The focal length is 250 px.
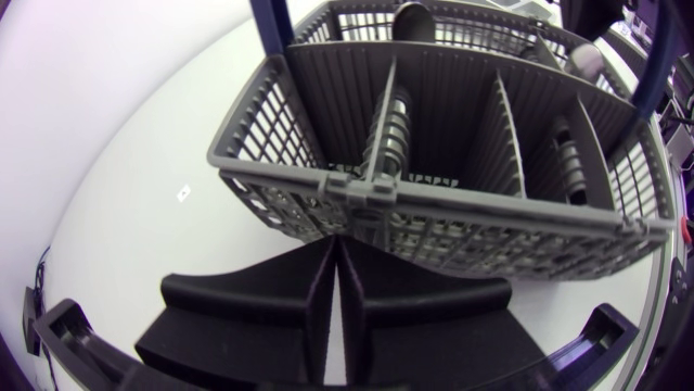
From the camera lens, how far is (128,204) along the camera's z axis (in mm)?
253

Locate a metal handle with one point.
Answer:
(393, 120)

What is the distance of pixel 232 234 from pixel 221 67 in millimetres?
325

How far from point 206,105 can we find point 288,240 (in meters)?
0.257

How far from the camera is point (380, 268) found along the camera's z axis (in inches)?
2.44

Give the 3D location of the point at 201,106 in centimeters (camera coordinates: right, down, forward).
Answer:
(-20.5, -10.6, 32.1)

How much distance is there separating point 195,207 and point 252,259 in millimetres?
93

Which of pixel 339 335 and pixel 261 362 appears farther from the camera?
pixel 339 335

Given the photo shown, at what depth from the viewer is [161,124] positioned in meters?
0.333

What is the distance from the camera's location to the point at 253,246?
189mm

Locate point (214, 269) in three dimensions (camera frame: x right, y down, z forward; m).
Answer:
(-0.106, 0.080, 0.183)

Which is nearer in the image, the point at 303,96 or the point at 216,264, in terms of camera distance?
the point at 303,96

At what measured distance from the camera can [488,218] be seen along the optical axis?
7.4 cm

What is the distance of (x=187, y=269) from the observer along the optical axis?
0.616 feet

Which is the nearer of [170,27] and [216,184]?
[216,184]

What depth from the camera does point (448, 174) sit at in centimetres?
18.2

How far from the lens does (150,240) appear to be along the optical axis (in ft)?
0.700

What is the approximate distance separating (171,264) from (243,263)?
0.089m
